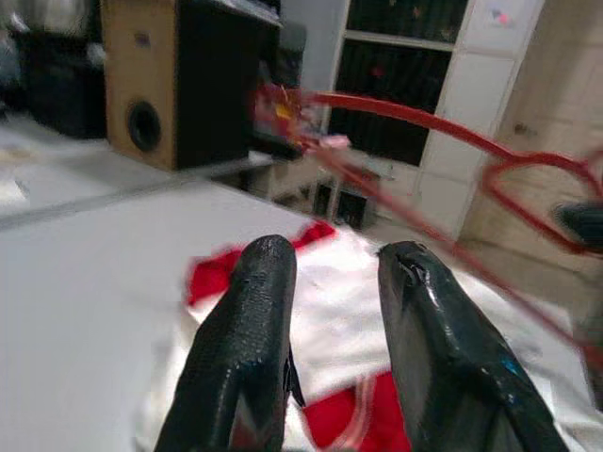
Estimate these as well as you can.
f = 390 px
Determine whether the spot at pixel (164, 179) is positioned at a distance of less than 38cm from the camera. No.
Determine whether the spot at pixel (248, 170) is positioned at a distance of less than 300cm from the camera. Yes.
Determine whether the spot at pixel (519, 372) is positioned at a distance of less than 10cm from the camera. Yes.
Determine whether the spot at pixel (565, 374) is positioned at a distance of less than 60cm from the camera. Yes.
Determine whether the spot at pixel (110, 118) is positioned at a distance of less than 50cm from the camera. No.
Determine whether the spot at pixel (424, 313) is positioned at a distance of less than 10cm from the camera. Yes.
